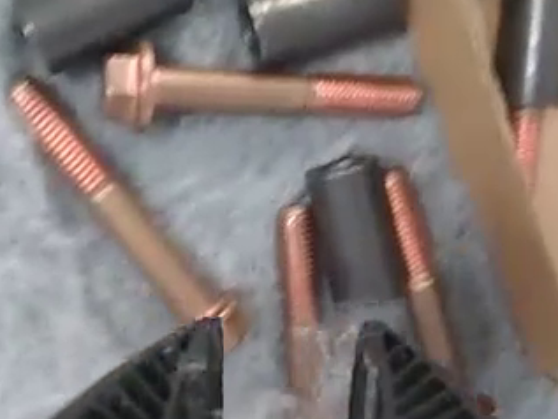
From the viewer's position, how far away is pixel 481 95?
0.18 metres

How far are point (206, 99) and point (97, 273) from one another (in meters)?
0.05

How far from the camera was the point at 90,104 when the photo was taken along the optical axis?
0.606 ft

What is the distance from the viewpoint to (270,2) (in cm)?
18.4

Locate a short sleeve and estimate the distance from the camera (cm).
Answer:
[351,227], 19.6 cm

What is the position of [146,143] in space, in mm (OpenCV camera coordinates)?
(-31, -16, 188)

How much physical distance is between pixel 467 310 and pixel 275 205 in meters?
0.06

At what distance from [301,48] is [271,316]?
0.218 ft

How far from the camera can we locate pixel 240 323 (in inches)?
7.70

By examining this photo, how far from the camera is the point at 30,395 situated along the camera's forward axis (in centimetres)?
18.6

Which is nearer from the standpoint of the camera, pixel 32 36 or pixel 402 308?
pixel 32 36

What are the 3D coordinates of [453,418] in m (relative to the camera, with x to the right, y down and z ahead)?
(0.023, 0.028, 0.106)

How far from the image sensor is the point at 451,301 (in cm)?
21.5

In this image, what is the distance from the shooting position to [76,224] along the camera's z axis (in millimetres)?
185

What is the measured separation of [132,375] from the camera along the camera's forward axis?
0.372ft

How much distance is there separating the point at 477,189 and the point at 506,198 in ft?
0.04
